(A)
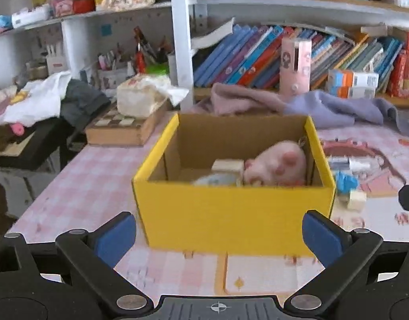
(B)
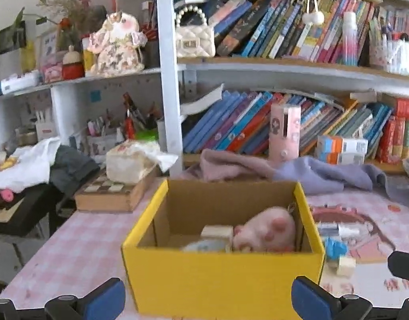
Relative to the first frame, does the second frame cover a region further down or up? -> Up
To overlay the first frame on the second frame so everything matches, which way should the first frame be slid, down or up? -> Down
